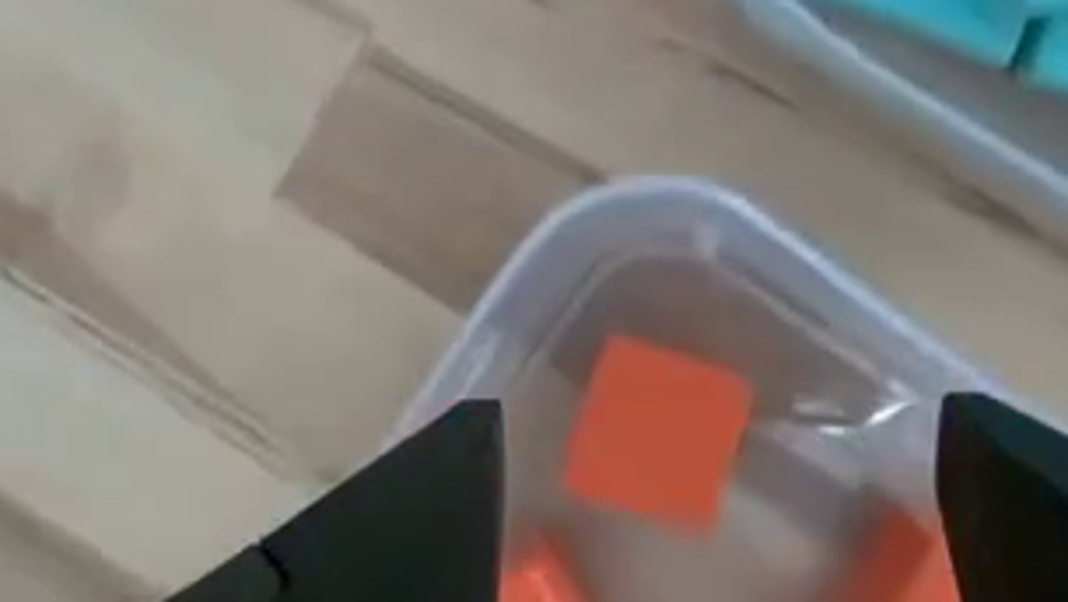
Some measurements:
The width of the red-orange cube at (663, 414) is 3.0 centimeters.
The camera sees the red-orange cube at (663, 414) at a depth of 21.1 centimeters.
